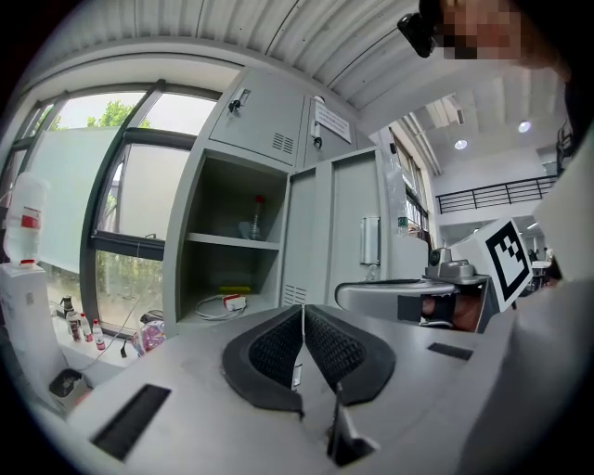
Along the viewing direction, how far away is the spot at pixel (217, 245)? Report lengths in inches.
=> 24.8 inches.
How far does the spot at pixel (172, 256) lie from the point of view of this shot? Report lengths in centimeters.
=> 23.4 centimeters.
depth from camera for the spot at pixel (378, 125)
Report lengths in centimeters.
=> 125.2 centimeters.
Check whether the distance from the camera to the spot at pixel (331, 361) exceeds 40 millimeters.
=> Yep.
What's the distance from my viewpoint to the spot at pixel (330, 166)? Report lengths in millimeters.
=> 306 millimeters.
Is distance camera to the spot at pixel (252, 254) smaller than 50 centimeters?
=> Nope.
